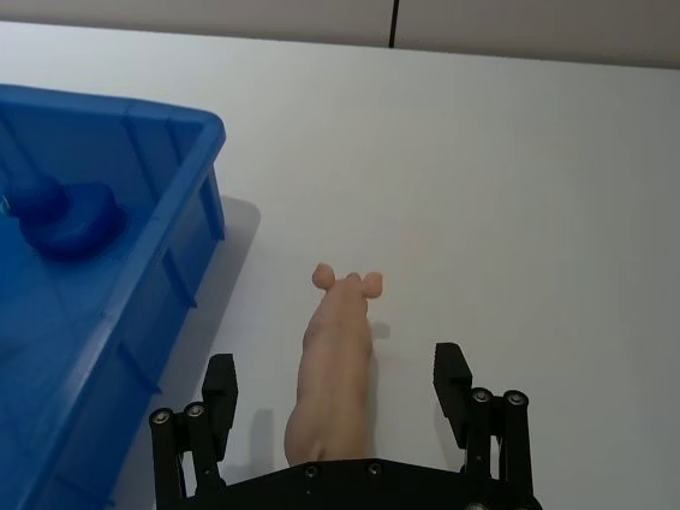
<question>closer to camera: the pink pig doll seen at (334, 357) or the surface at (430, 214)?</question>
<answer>The pink pig doll seen at (334, 357).</answer>
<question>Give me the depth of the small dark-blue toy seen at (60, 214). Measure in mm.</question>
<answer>About 244 mm.</answer>
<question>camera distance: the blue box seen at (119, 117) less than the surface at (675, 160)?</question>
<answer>Yes.</answer>
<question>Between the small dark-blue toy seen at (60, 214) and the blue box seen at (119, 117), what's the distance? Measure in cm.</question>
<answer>About 6.2 cm.</answer>
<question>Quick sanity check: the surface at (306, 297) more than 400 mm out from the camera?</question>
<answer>No.</answer>
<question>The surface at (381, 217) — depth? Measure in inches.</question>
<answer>About 11.5 in.</answer>
